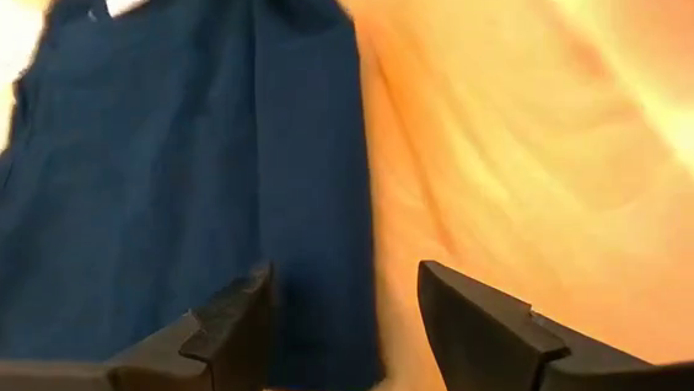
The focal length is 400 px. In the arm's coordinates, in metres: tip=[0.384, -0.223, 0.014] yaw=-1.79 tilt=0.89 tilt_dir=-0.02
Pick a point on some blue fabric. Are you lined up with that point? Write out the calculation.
Blue fabric: pixel (177, 173)
Spot straight below the gripper: (356, 304)
Gap right in the picture ≈ -0.072 m
Gap up in the picture ≈ 0.061 m
Picture right, in the arm's axes = (cos(yaw), sin(yaw)) = (cos(-1.79), sin(-1.79)) = (-0.217, -0.976)
Picture up, in the arm's axes = (-sin(yaw), cos(yaw)) = (0.976, -0.217)
Move = gap right * picture right + gap up * picture up = -0.072 * (-0.217, -0.976) + 0.061 * (0.976, -0.217) = (0.075, 0.057) m
Goal = tip + move = (0.384, -0.223) + (0.075, 0.057) = (0.459, -0.166) m
Distance to move = sqrt(0.075^2 + 0.057^2) = 0.094 m
Lined up (within 0.02 m)? 0.094 >= 0.02, so no
